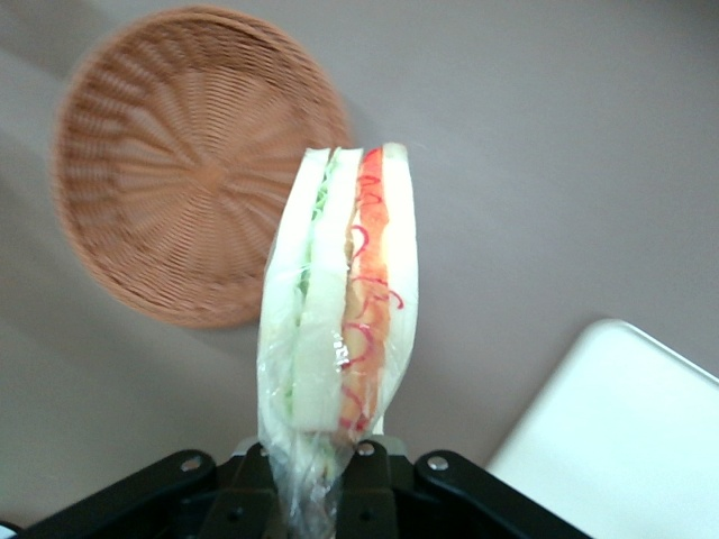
point (637, 288) distance from viewpoint	43.0 cm
basket in frame	true
point (379, 149) vs the sandwich located at (343, 326) depth delta	4.3 cm
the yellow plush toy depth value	not in view
point (163, 262) camera depth	45.6 cm
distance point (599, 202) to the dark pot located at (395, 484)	no dark pot in this image
